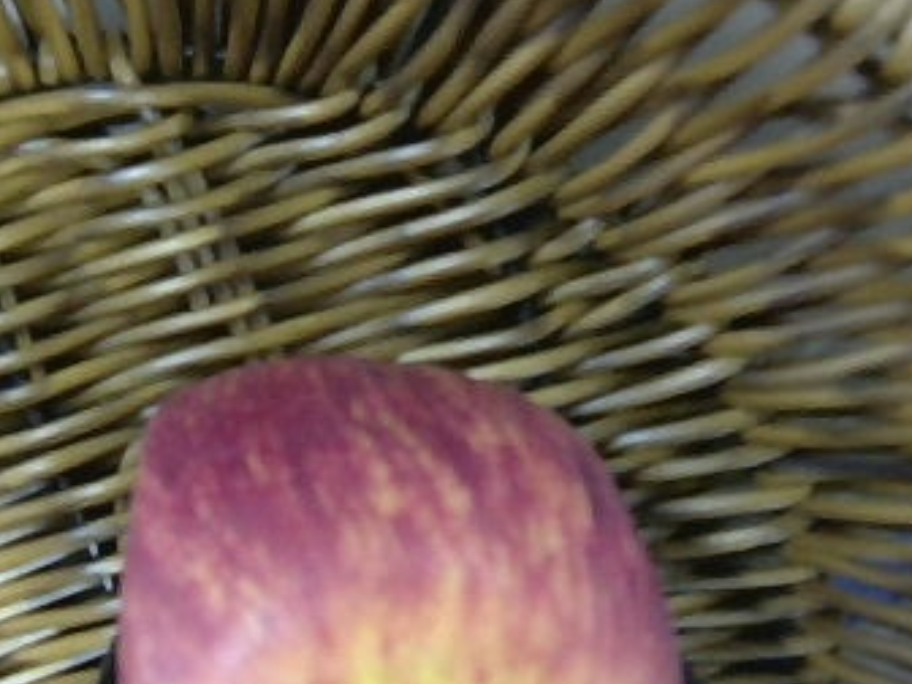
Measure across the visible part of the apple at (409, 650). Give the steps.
Actual size ≈ 5.3 cm
Edges: (118, 650), (674, 650)
Size in the image = 674 - 118 = 556 px
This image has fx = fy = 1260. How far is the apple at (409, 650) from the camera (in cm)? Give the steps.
Distance from the camera = focal length * actual size / size in the image = 1260 * 5.3 / 556 = 12.0 cm
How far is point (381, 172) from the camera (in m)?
0.16
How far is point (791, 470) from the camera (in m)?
0.17
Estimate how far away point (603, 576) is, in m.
0.12
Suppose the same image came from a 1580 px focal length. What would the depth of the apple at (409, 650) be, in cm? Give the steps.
Distance from the camera = focal length * actual size / size in the image = 1580 * 5.3 / 556 = 15.1 cm
